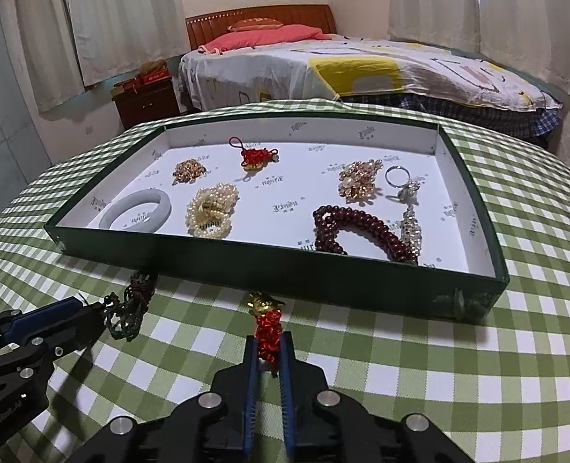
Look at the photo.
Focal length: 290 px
depth of the surface at [452, 243]
Round it. ~17 centimeters
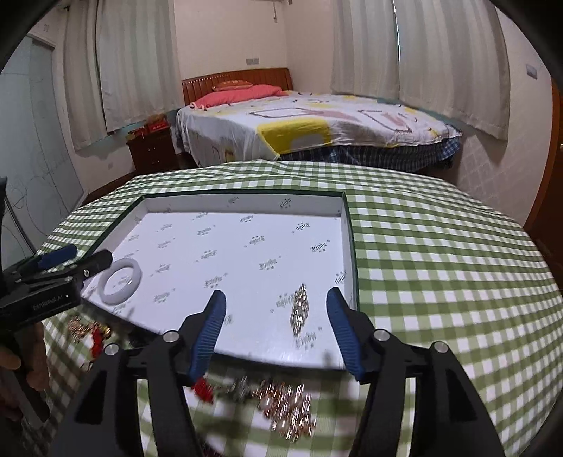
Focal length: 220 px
depth of the surface at [272, 72]
Round it. ~211 centimeters
